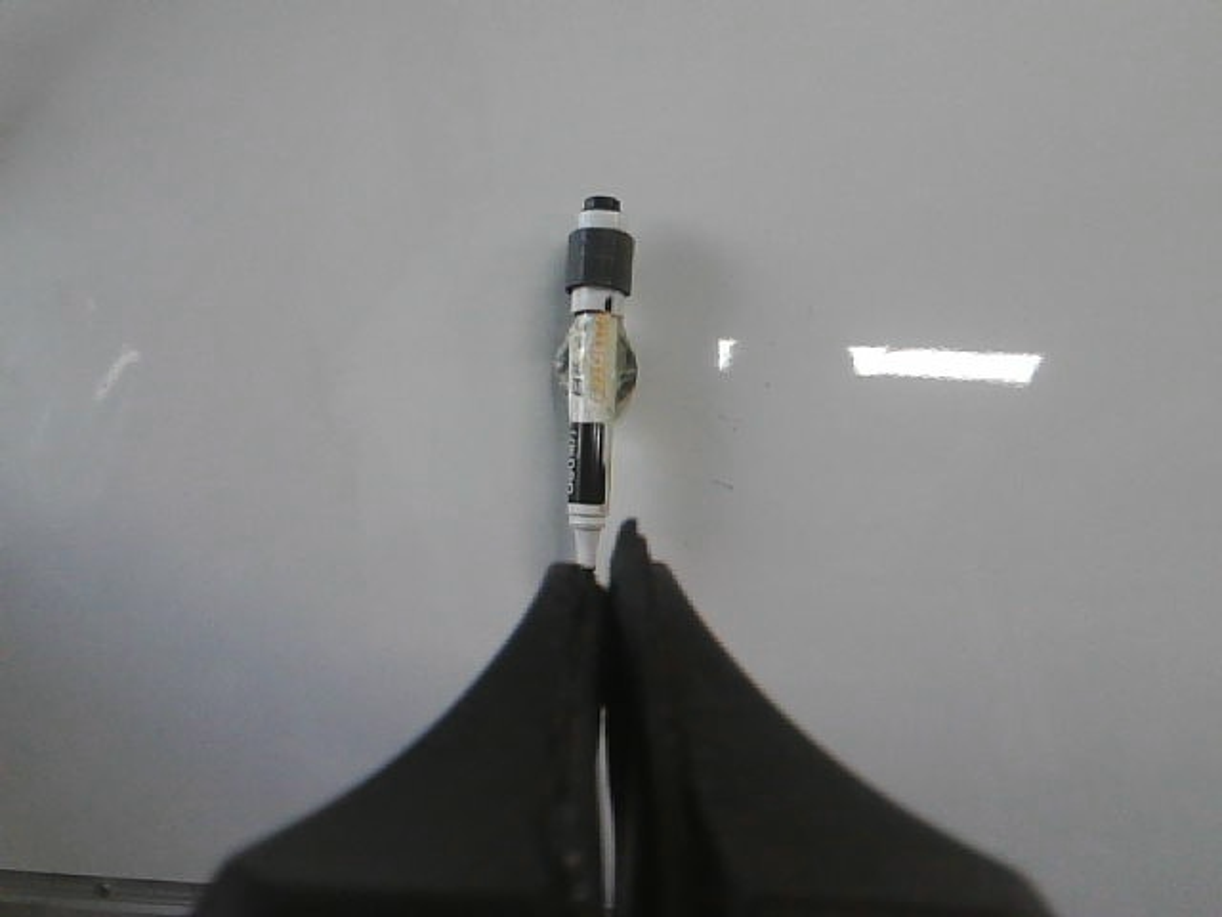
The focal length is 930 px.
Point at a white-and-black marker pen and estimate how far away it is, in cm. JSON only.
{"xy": [596, 363], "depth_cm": 31.9}
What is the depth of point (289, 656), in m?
0.368
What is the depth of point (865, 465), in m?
0.354
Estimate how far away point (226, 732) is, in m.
0.370
